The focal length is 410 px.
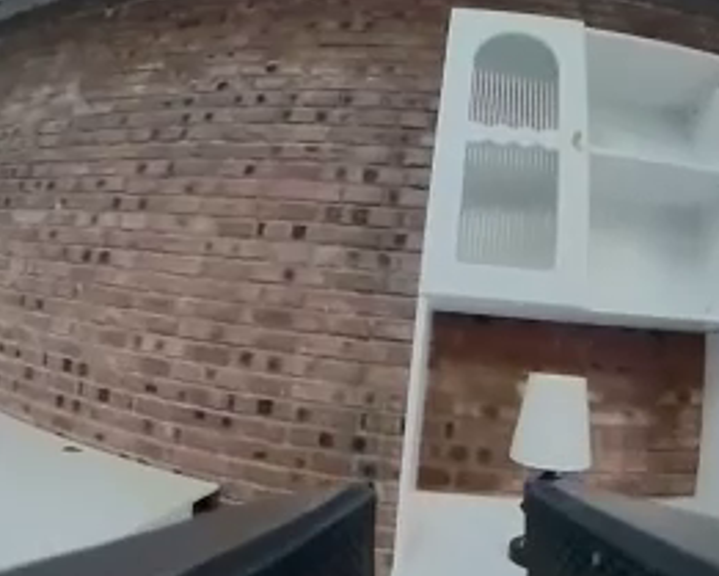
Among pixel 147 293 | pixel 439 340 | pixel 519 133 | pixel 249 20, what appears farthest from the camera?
pixel 249 20

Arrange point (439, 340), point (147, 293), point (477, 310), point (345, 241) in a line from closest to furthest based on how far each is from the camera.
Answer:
point (477, 310) < point (439, 340) < point (345, 241) < point (147, 293)

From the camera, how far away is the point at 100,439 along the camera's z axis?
123.7cm

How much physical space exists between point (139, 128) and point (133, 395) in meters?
0.889

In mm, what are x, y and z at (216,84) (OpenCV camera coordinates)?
(-506, -679, 1339)

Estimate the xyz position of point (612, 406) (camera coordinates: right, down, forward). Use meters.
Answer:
(0.630, 0.313, 0.909)

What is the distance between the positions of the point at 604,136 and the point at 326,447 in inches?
44.03

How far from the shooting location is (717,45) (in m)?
0.978

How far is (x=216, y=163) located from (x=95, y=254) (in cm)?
52.2

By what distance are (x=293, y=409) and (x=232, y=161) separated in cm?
75.3

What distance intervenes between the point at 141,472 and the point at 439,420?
0.847 meters

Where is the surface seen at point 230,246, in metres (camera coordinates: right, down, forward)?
(-0.376, -0.117, 1.217)

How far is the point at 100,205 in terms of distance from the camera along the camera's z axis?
1.372 m

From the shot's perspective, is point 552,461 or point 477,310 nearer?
point 552,461

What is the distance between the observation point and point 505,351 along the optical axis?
992 mm

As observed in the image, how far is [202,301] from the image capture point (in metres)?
1.211

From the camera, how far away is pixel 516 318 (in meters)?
0.996

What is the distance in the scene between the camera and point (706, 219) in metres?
0.806

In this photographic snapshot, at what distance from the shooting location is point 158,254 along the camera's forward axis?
1275 mm

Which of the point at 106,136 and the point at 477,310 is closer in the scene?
the point at 477,310

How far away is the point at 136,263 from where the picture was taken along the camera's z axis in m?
1.292

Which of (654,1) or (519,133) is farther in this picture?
(654,1)

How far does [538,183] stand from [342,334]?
62.5 centimetres
